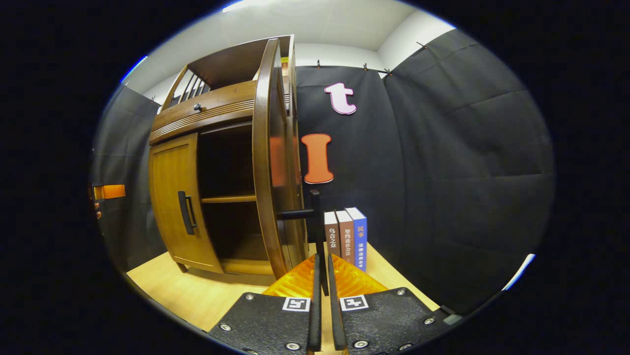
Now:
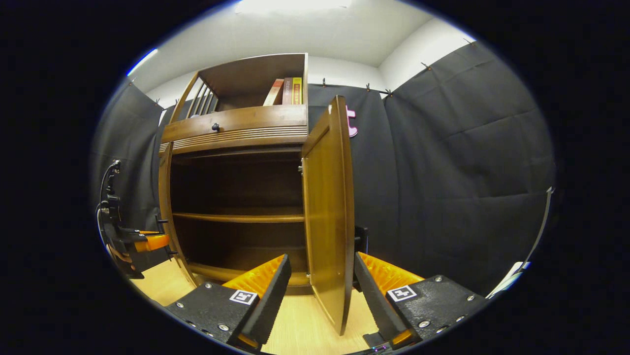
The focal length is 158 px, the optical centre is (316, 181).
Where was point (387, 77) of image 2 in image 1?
[385, 59]
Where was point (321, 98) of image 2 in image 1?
[316, 79]
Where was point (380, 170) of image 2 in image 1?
[383, 148]
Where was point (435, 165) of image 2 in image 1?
[441, 141]
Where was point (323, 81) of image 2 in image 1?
[317, 62]
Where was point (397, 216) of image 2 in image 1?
[403, 198]
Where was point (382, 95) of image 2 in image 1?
[381, 75]
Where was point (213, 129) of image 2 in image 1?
[196, 109]
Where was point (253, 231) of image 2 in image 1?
[248, 216]
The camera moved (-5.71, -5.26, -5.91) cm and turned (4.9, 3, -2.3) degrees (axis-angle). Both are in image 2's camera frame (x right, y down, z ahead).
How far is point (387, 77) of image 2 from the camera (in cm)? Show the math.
In image 1: (385, 59)
Lens distortion: too large to triangulate
Estimated depth ≈ 175.5 cm
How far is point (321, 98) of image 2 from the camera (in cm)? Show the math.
In image 1: (316, 79)
Lens distortion: too large to triangulate
Estimated depth ≈ 108.5 cm
